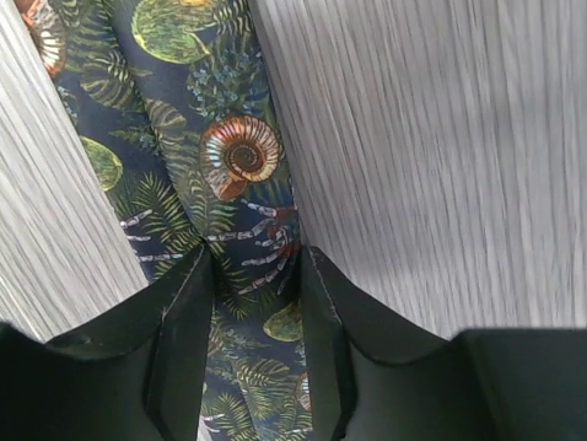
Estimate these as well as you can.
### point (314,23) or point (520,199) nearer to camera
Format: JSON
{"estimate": "point (314,23)"}

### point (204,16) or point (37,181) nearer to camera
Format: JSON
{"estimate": "point (204,16)"}

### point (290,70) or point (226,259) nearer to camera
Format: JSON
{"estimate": "point (290,70)"}

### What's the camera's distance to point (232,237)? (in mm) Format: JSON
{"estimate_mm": 139}

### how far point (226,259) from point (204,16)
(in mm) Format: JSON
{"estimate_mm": 68}

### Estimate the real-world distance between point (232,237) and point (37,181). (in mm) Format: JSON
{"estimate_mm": 61}

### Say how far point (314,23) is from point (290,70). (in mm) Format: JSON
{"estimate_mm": 13}

